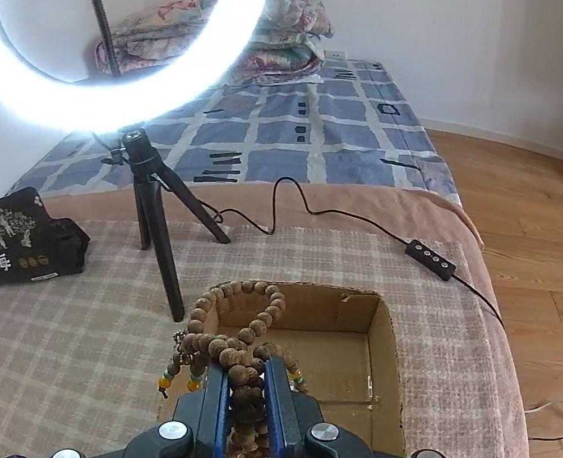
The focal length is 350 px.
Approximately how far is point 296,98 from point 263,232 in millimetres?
592

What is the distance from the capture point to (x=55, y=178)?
671 millimetres

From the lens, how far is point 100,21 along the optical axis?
205 mm

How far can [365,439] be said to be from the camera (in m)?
0.25

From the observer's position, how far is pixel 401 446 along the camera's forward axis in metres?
0.20

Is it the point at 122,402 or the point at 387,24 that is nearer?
the point at 122,402

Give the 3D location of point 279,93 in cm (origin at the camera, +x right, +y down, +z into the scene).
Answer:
(0.2, -39.7, 95.8)

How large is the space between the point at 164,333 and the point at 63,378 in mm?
129

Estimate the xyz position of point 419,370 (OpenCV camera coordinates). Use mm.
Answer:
(140, 133, 301)

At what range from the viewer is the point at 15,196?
1.069ft

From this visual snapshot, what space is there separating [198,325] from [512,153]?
5.938 ft

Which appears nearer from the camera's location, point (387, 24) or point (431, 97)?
point (387, 24)

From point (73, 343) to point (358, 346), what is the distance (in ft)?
1.04

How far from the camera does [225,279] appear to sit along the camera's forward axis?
0.40m

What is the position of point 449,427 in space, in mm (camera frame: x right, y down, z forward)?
(162, 174, 253)

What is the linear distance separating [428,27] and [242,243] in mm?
1401

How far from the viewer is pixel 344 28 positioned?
1.30 m

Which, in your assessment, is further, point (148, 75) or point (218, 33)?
point (148, 75)

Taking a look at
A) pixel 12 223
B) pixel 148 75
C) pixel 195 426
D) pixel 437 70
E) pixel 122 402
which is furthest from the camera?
pixel 437 70

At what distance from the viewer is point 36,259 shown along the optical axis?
0.38 meters

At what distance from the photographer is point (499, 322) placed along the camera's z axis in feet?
1.17

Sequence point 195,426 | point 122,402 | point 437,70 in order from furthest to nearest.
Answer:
point 437,70
point 122,402
point 195,426

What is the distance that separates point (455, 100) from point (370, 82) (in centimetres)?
64.3
